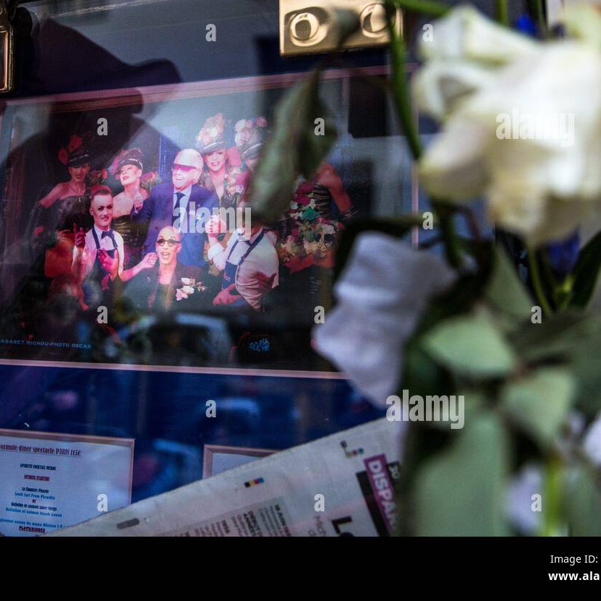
<question>So which is further, the newspaper or the printed menu sign at (43,479)?</question>
<answer>The printed menu sign.</answer>
<question>How far is the framed photograph at (170,226) from where the picture was taken?</question>
<answer>21.2 inches.</answer>
